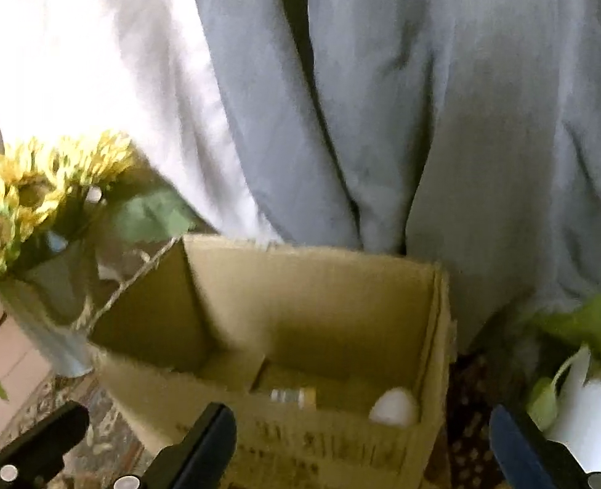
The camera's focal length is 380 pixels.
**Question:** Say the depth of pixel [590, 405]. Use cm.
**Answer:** 15.8 centimeters

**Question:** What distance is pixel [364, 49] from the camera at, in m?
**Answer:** 0.250 meters

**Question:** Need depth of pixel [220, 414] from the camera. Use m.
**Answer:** 0.099 meters

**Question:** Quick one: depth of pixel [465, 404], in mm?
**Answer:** 314 millimeters

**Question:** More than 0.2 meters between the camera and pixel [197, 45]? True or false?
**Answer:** True

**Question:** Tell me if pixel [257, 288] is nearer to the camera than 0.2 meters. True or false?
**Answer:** False

